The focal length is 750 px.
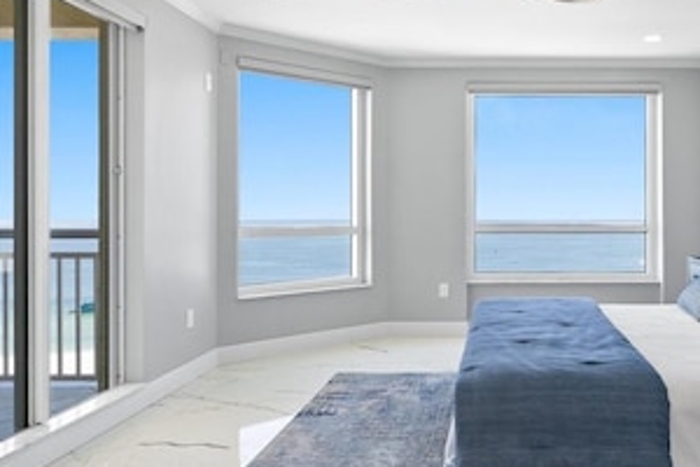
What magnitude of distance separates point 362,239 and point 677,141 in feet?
9.51

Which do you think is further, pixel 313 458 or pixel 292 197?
pixel 292 197

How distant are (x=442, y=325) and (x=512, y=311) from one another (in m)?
2.99

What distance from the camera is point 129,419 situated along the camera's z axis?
4501mm

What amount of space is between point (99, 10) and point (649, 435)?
11.4 ft

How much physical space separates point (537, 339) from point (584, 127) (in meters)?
4.12

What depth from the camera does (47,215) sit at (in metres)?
3.96

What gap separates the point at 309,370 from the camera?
552 cm

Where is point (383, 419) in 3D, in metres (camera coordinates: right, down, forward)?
(0.20, 1.01, 4.17)

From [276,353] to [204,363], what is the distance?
2.26ft

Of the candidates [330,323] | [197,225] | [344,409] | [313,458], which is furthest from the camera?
[330,323]

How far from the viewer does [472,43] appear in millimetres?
5751

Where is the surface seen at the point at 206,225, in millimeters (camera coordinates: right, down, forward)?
(-968, -65, 5620)

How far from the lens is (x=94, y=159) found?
4677 mm

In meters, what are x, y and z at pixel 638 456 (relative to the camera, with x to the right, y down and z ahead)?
(0.89, 0.69, 2.23)

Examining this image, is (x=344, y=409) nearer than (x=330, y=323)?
Yes

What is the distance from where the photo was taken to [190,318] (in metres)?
5.36

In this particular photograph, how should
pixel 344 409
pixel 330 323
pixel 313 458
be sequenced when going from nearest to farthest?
pixel 313 458
pixel 344 409
pixel 330 323

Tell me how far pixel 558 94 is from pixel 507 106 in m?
0.49

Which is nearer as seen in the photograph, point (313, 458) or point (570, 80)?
point (313, 458)

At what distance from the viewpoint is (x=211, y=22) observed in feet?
18.1

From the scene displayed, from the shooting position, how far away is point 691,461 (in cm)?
223

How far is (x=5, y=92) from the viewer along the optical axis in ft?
13.7
